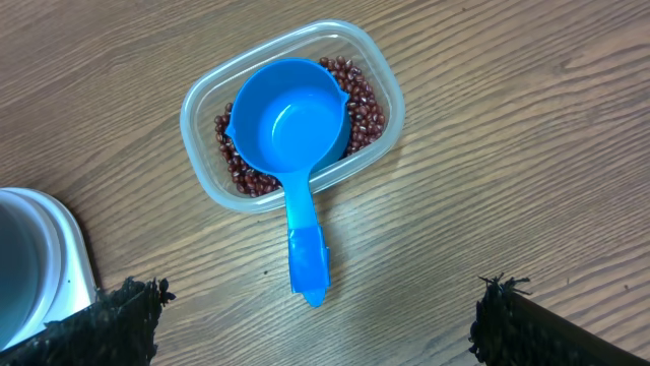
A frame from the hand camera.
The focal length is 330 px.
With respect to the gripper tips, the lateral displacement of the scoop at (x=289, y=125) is 1.1 in left.
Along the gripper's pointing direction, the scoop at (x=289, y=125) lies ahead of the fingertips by 8.0 in.
